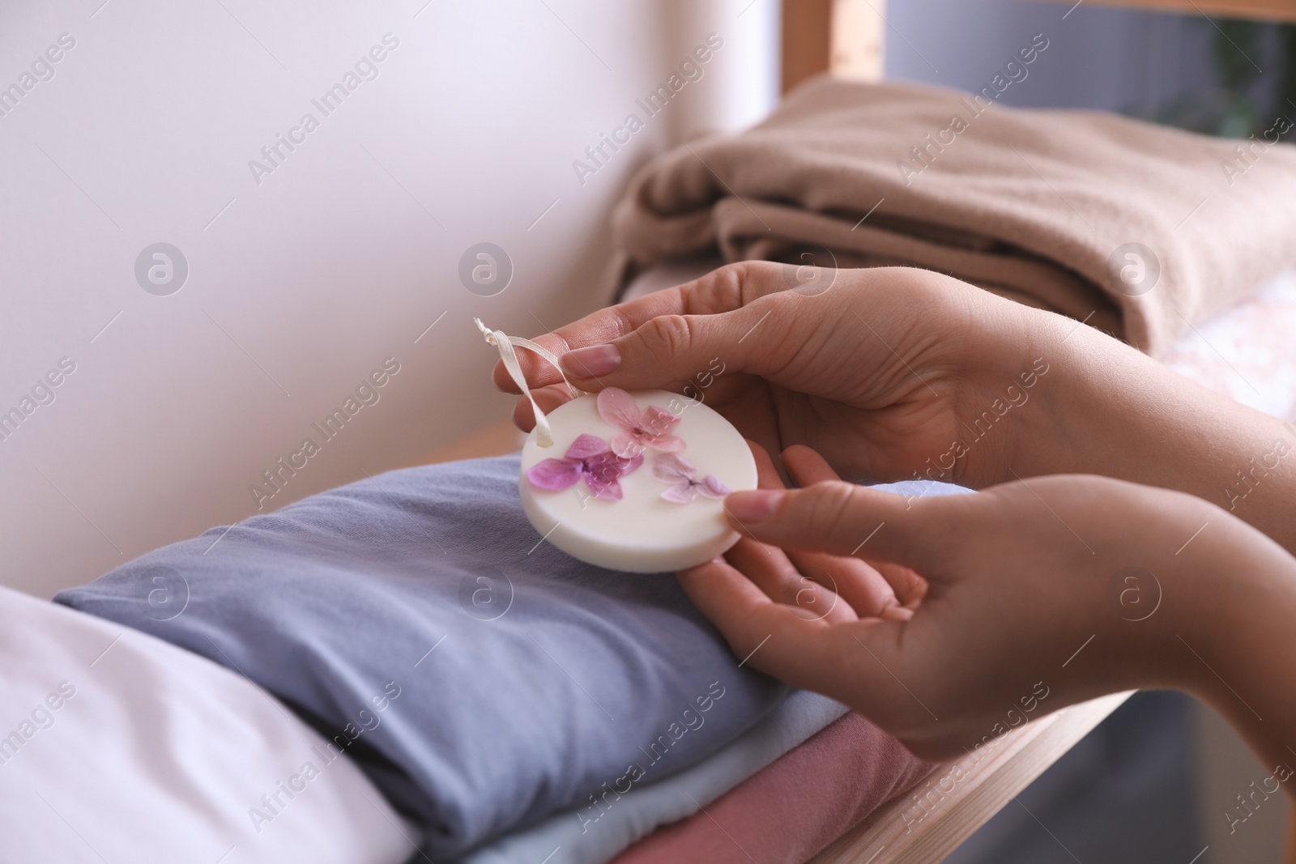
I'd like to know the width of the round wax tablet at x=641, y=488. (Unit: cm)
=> Best guess: 7.1 cm.
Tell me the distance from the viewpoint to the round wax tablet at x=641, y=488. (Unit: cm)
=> Around 39.9 cm.
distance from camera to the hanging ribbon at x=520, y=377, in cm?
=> Somewhere near 42.0 cm.
